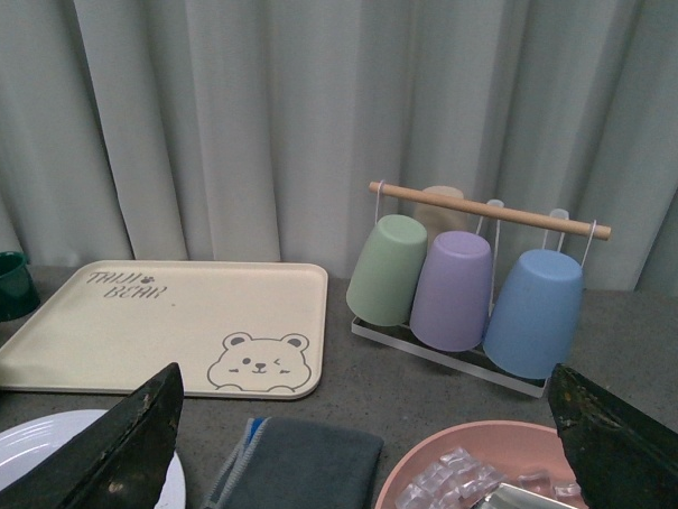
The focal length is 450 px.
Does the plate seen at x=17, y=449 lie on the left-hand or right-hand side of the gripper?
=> left
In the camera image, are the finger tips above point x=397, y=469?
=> yes
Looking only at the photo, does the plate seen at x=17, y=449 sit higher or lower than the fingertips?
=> lower
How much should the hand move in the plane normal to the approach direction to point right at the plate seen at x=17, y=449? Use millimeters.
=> left: 286 / down: 272
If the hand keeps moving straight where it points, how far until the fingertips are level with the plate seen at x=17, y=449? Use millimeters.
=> 194
